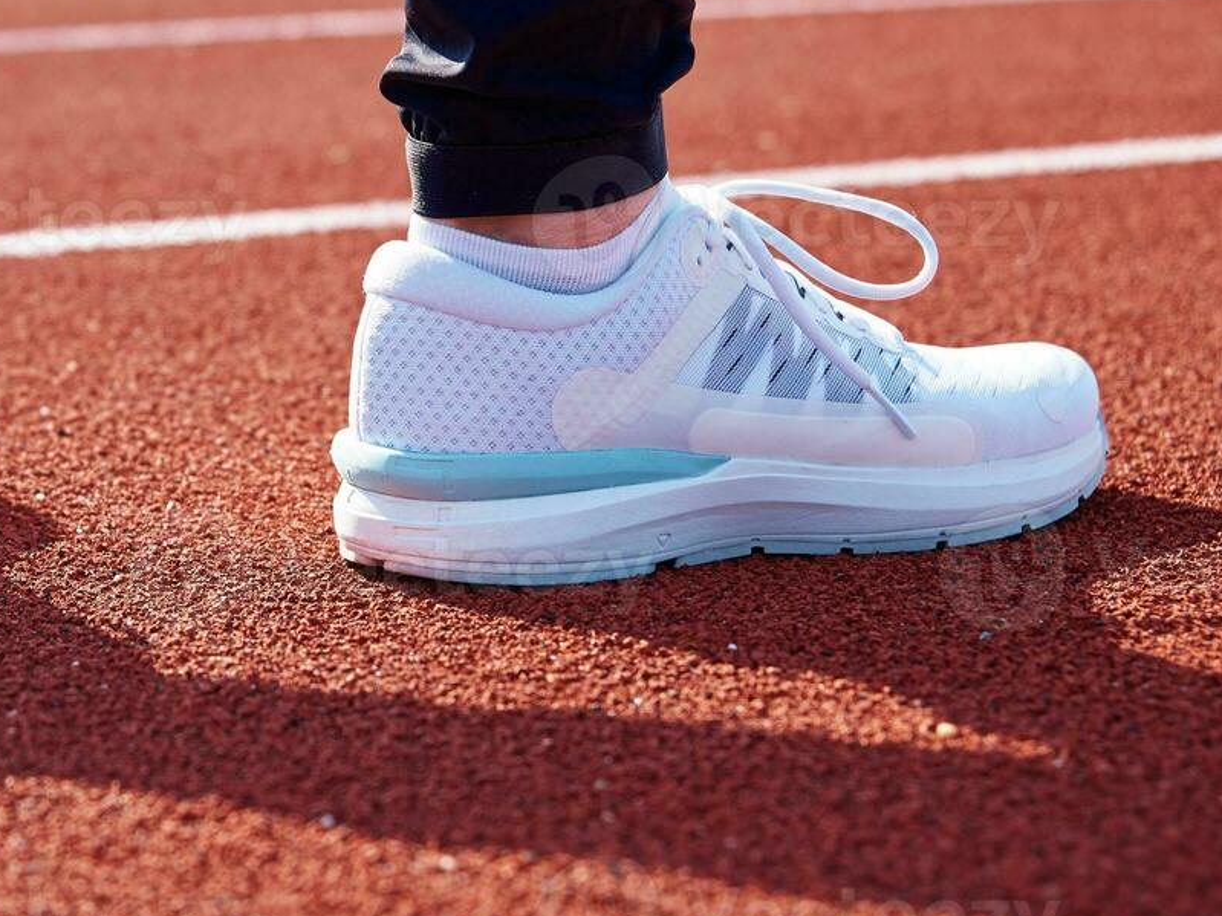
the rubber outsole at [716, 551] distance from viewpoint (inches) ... 46.3
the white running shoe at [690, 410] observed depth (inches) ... 45.7
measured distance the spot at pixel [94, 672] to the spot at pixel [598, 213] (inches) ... 9.5
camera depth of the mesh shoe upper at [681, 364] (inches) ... 45.6
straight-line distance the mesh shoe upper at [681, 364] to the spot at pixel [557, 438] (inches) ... 2.1
